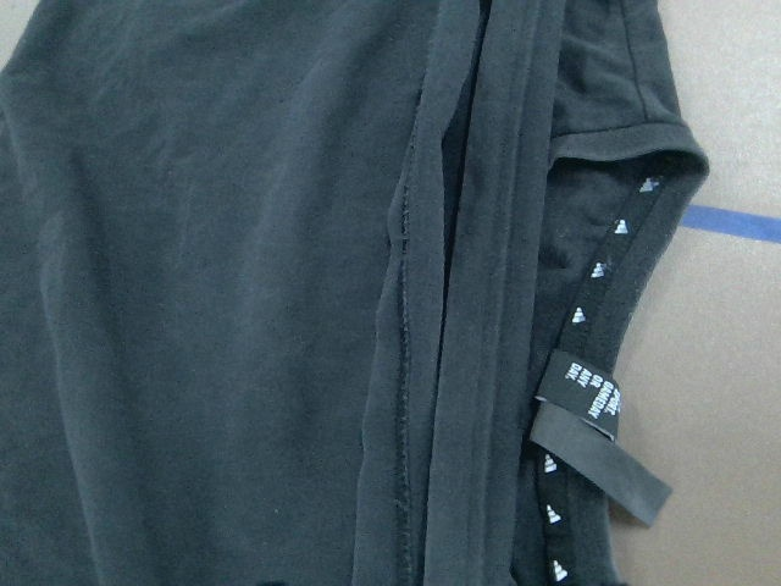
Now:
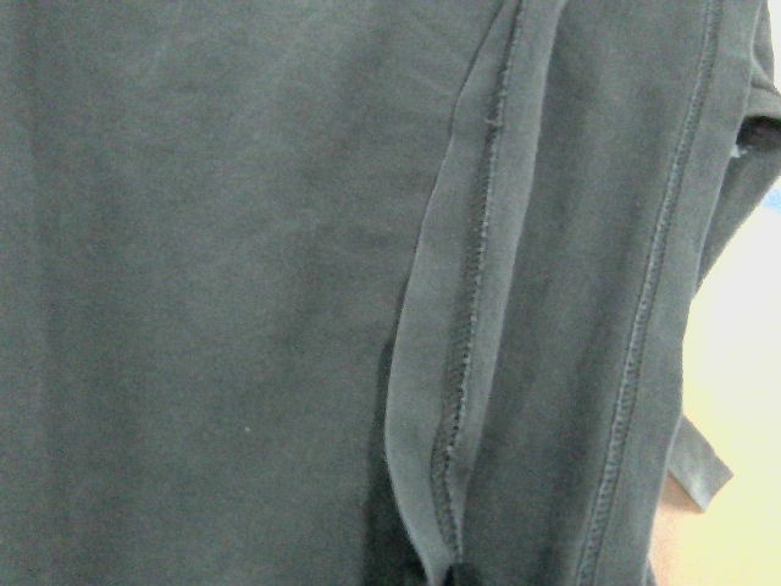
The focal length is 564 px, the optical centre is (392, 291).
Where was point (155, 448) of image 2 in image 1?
[220, 535]
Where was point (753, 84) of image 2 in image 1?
[650, 121]
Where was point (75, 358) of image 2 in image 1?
[162, 479]
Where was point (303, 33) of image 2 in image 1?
[271, 197]
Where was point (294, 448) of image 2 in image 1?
[311, 521]
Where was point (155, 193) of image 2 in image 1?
[194, 348]
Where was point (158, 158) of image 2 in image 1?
[191, 322]
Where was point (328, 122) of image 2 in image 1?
[300, 262]
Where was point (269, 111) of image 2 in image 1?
[257, 266]
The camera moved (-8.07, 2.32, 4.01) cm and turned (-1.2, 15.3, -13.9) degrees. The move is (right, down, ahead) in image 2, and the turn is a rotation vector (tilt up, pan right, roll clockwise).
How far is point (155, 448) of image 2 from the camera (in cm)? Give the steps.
In image 1: (220, 535)
Lens distortion: small
Corrected for the turn = (220, 535) rotated by (1.2, -15.3, 13.9) degrees = (-24, 481)
Shift in x = -24 - 155 = -179 px
Pixels from centre = -24 - 392 = -416 px
Depth = (focal length · move right - pixels from centre · move ahead) / shift = (564 · (-8.07) - (-416) · 4.01) / (-179) = (-4551.48 - (-1668.16)) / (-179) = -2883.32 / (-179) = 16.1 cm
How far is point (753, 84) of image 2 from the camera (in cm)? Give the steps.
In image 1: (650, 121)
Lens distortion: small
Corrected for the turn = (650, 121) rotated by (1.2, -15.3, 13.9) degrees = (517, 168)
Shift in x = 517 - 753 = -236 px
Pixels from centre = 517 - 392 = 125 px
Depth = (focal length · move right - pixels from centre · move ahead) / shift = (564 · (-8.07) - 125 · 4.01) / (-236) = (-4551.48 - 501.25) / (-236) = -5052.73 / (-236) = 21.4 cm
